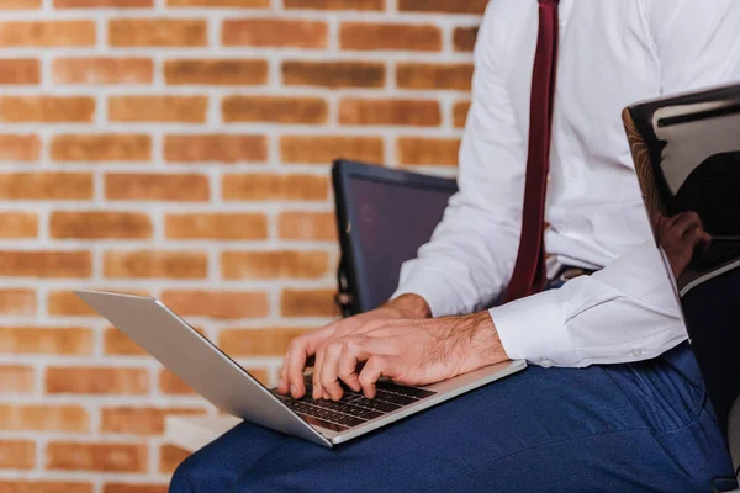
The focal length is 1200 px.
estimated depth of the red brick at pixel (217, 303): 234 cm.
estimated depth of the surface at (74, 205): 236 cm.
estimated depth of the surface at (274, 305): 234 cm.
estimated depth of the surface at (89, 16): 233 cm.
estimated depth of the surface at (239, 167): 233 cm.
